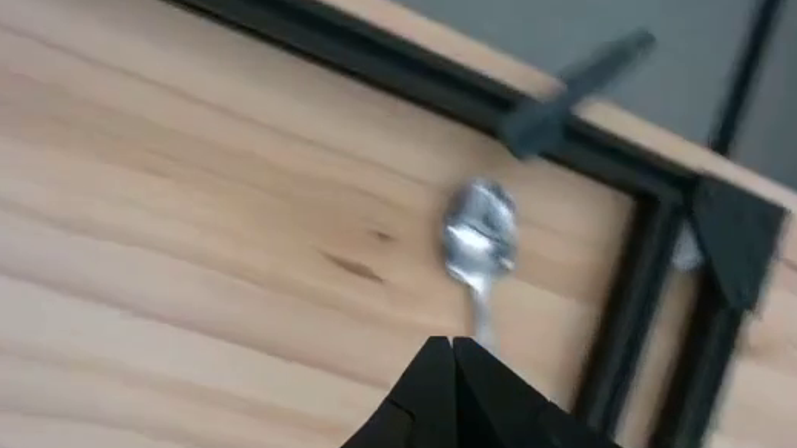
So if I just push forward from here, do I pass within 4.1 cm of the silver spoon located at (481, 217)? yes
Is the silver spoon located at (481, 217) still farther away than 6.6 cm along the line the tool tip is pointing? yes
